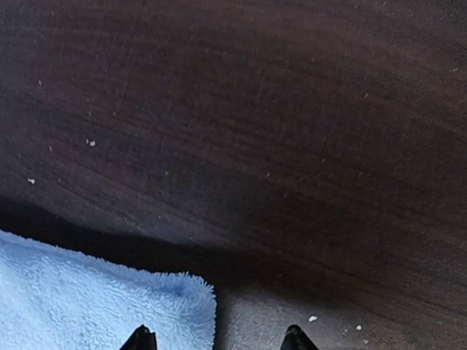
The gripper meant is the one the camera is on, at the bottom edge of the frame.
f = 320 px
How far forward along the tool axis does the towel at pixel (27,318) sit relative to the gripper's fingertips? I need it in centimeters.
It's 4.2cm.

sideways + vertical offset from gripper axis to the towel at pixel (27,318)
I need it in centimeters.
It's 11.1cm to the left and 5.3cm down.

